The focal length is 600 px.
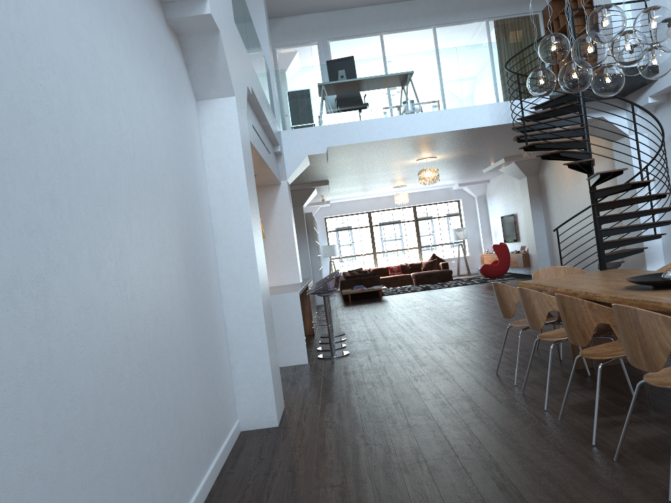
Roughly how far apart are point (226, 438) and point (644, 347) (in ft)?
8.76

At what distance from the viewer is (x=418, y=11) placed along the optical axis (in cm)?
1274

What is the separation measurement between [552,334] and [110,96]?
344 centimetres

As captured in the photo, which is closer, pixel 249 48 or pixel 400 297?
pixel 249 48

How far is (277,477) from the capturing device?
3515 mm

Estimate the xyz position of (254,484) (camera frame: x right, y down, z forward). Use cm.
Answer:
(-46, 133, 344)

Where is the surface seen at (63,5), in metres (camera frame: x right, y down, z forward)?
(-1.02, -0.92, 2.27)

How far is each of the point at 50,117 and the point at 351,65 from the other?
329 inches

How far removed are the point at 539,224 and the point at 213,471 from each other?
42.6 feet

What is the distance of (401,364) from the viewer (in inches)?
251

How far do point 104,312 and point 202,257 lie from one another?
1.84m

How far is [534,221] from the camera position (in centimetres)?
1503

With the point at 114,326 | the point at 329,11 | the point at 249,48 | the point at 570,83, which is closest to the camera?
the point at 114,326

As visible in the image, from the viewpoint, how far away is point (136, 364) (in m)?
2.54

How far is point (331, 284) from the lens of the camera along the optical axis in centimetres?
732

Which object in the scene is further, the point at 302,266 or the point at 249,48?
the point at 302,266

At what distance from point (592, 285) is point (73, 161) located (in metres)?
3.90

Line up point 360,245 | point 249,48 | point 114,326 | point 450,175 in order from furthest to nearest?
1. point 360,245
2. point 450,175
3. point 249,48
4. point 114,326

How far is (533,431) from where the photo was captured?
374 centimetres

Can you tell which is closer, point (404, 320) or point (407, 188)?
point (404, 320)

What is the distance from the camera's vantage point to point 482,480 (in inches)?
122

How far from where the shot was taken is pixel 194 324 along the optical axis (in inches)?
143

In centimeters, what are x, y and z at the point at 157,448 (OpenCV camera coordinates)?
(-79, 87, 267)
